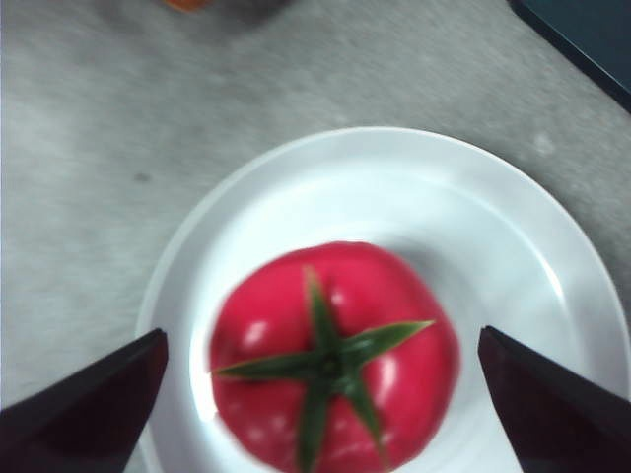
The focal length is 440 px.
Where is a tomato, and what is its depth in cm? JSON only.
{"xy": [310, 406], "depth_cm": 11.8}
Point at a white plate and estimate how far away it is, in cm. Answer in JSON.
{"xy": [507, 261], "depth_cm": 17.6}
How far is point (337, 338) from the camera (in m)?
0.121
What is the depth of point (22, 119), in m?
0.251
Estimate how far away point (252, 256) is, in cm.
20.0
